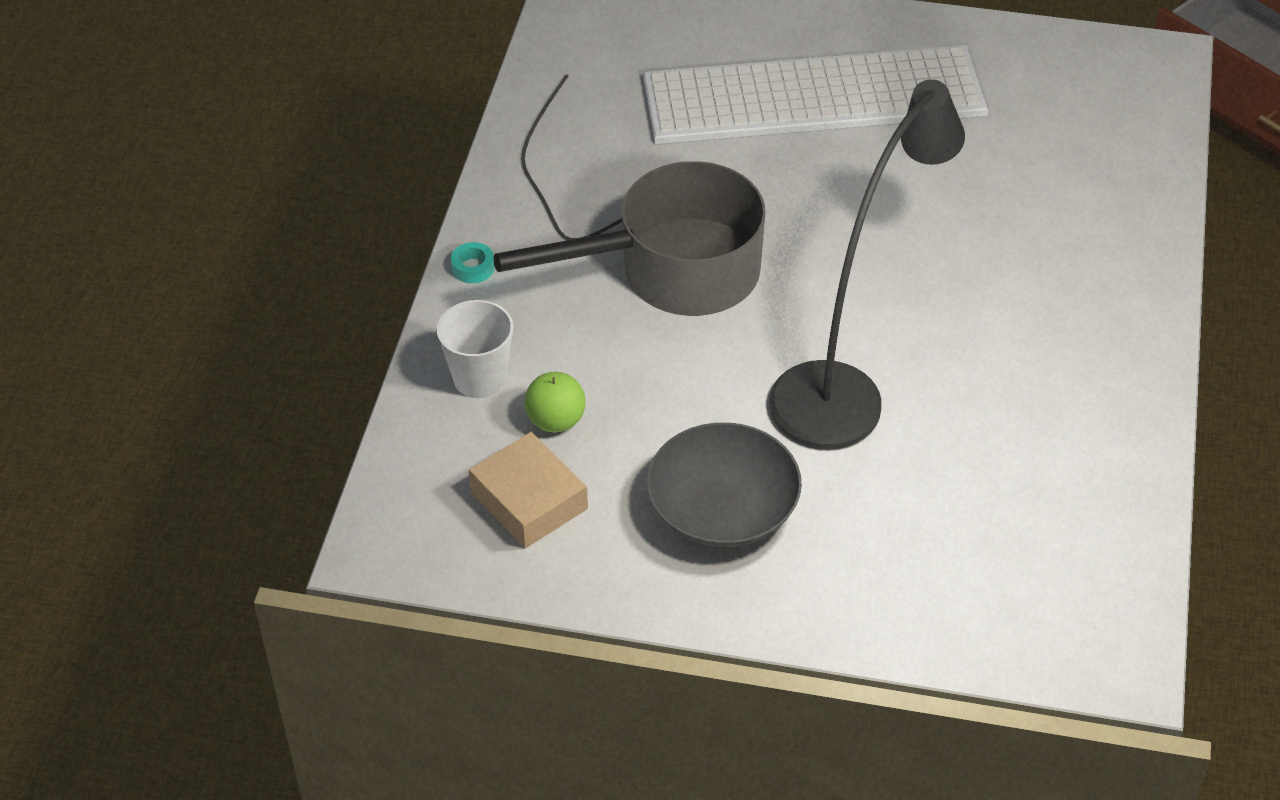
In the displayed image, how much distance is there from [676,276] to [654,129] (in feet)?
1.052

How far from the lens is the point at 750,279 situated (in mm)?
2572

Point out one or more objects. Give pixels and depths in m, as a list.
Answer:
- box [528, 489]: 2.347 m

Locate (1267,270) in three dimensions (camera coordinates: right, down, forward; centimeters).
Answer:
(113.2, -23.4, 389.2)

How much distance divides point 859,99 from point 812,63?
0.092m

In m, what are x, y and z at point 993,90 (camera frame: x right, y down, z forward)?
(0.464, -0.406, 2.832)

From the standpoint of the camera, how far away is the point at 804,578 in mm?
2315

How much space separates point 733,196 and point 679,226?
84mm

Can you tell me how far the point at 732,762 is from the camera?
221.7cm

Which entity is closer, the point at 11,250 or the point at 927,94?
the point at 927,94

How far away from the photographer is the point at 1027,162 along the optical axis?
274.0 centimetres

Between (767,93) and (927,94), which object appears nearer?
(927,94)

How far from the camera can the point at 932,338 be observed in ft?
8.343

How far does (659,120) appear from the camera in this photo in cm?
277.8

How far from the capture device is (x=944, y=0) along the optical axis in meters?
4.404

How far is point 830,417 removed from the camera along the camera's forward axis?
8.007 feet

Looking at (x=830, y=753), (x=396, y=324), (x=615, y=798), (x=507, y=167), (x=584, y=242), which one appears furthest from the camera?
(x=396, y=324)

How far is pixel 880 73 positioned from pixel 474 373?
0.749 metres
